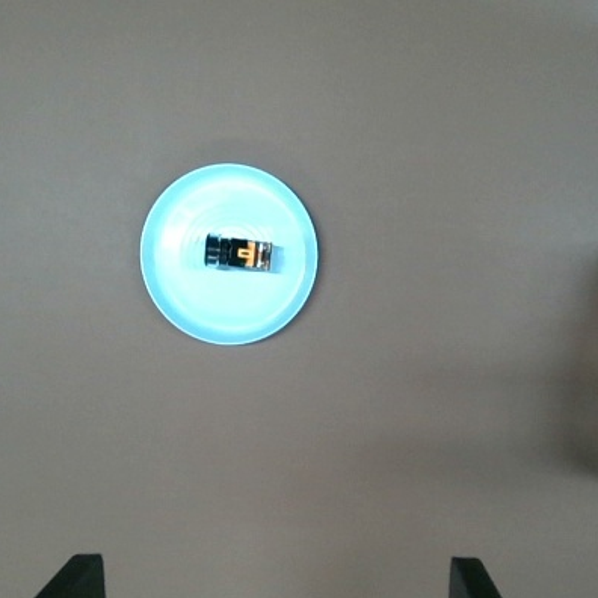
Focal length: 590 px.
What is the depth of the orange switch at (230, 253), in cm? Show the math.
Real size ≈ 6.7 cm
Edge pixels: (204, 250), (270, 258)
Size in the image = √((270 − 204)² + (258 − 250)²) = 66 px
Distance = focal length × real size ÷ size in the image = 590 × 6.7 ÷ 66 = 59.9 cm
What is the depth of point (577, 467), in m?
0.650
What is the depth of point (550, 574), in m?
0.668
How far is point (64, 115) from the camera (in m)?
0.609
